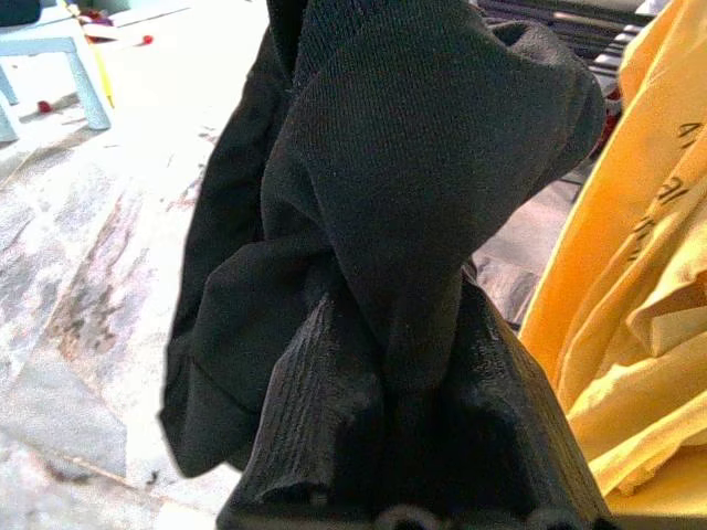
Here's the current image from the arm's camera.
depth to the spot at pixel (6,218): 44.2 inches
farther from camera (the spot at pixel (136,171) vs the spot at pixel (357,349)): the spot at pixel (136,171)
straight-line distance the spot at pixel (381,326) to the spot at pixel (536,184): 1.3 inches
